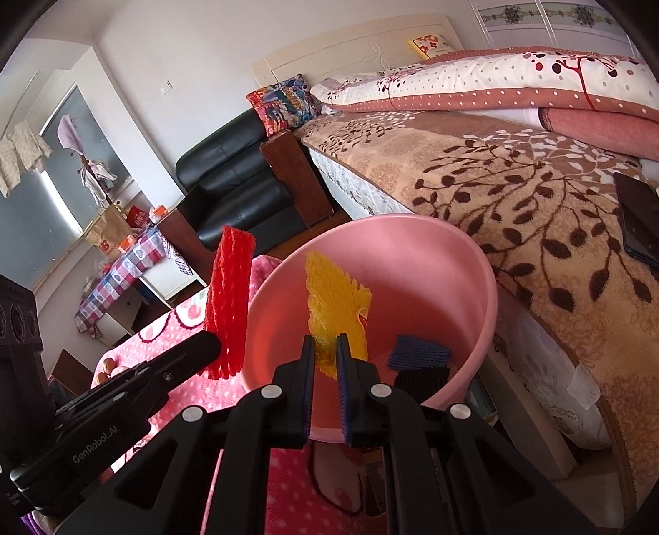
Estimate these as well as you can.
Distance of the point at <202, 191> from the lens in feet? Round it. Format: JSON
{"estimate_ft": 5}

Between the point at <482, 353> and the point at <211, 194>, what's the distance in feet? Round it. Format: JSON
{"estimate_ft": 6}

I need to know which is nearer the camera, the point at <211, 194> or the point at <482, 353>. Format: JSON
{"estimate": "point at <482, 353>"}

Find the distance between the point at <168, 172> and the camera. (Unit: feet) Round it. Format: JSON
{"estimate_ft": 5}

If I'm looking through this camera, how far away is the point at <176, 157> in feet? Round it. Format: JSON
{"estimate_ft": 5}

